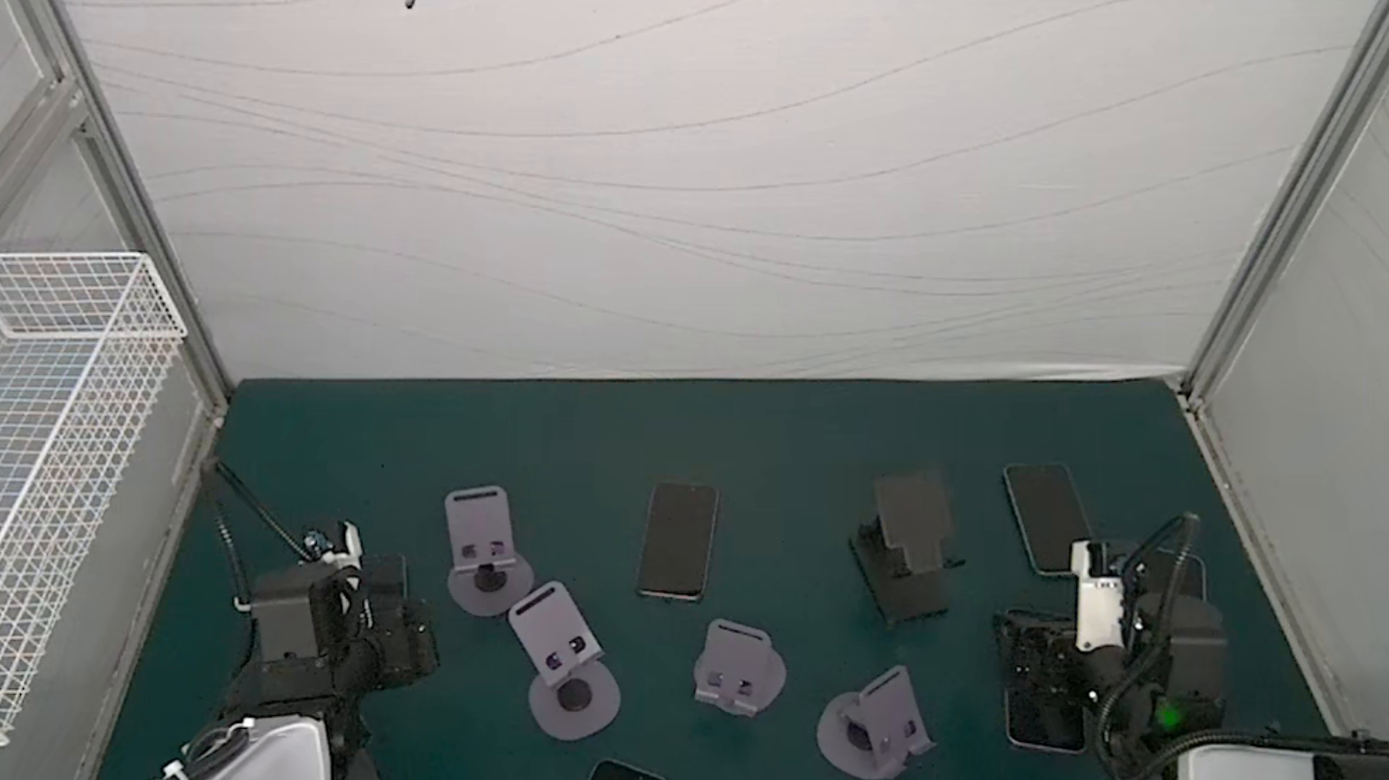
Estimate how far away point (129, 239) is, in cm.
106.9
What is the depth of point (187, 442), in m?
1.221
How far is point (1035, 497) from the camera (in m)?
1.136
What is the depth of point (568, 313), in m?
1.182
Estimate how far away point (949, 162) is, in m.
1.035
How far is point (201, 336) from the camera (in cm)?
118.5
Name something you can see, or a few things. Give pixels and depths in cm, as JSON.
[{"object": "teal phone on black stand", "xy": [394, 627], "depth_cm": 84.6}, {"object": "black stand", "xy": [904, 562], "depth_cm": 99.2}]
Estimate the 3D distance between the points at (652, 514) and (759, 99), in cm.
43.2
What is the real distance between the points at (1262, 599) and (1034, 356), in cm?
35.9
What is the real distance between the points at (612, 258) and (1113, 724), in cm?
68.1
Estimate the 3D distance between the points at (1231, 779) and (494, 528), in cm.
64.5
